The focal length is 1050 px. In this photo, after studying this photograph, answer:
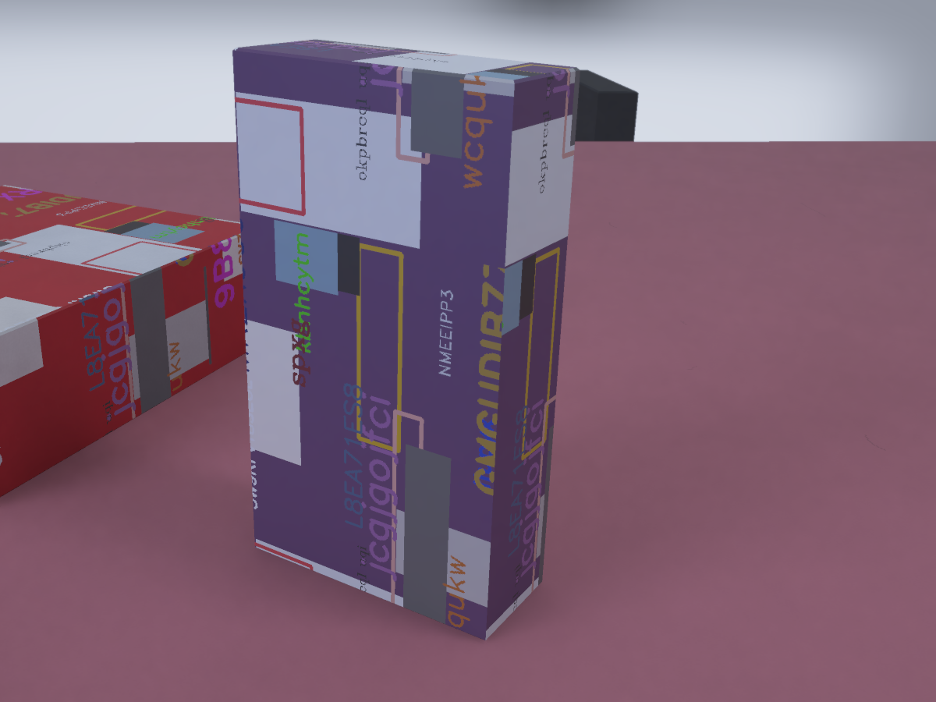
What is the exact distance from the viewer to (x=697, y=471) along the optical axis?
17.03 inches

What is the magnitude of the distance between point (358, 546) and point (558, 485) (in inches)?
4.15

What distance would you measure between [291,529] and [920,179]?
0.823 metres

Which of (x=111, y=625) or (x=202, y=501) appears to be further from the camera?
(x=202, y=501)

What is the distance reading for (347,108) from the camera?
0.290 metres

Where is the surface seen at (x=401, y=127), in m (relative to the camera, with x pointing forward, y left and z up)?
(0.283, 0.018, 0.060)

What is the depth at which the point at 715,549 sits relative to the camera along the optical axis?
1.241 feet

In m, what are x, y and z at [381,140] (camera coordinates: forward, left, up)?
(0.287, 0.023, 0.057)

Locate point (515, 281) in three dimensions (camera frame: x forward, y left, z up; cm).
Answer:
(28.7, -1.3, 1.9)

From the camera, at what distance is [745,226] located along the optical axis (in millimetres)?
800

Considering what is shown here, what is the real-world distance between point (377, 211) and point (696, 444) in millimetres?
218

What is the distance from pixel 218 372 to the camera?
50.8cm

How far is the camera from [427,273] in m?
0.293

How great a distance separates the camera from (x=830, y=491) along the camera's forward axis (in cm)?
42.1

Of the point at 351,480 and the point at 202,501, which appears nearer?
the point at 351,480

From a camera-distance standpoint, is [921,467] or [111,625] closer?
[111,625]

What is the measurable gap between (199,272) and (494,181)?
0.809 ft

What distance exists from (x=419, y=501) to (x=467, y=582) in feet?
0.094

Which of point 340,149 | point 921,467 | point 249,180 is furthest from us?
point 921,467

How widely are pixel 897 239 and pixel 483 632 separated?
57.9 cm

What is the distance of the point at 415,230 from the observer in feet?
0.953

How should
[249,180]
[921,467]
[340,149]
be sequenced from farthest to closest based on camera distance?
[921,467] → [249,180] → [340,149]

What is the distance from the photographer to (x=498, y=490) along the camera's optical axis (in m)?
0.307
